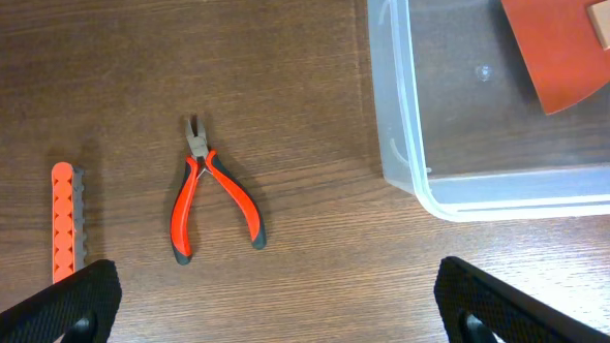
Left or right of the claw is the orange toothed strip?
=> left
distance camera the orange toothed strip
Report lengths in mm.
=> roughly 244 millimetres
